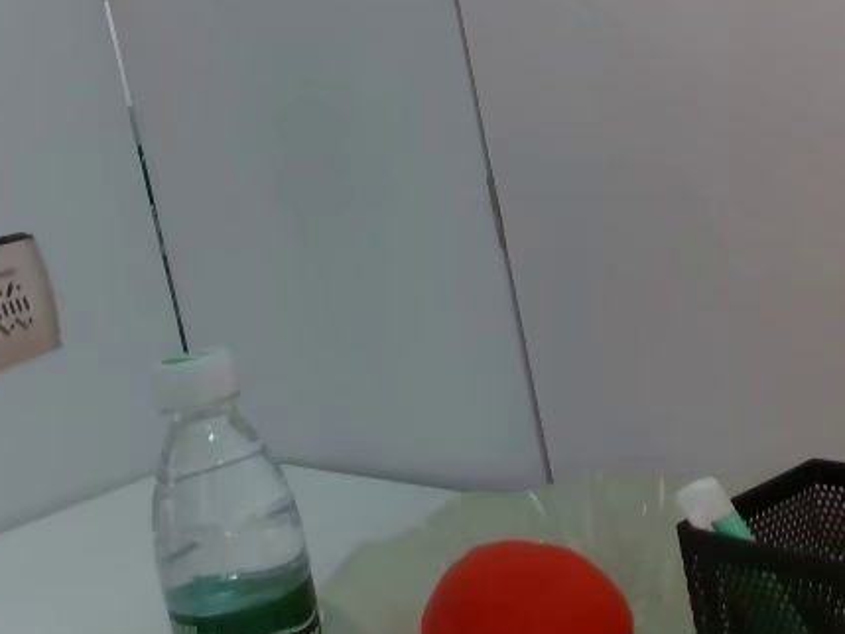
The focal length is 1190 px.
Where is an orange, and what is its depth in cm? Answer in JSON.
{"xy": [528, 621], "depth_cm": 47.7}
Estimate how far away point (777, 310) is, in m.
0.614
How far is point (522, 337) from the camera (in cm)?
75.7
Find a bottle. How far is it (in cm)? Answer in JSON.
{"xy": [237, 566], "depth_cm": 46.0}
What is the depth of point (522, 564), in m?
0.495
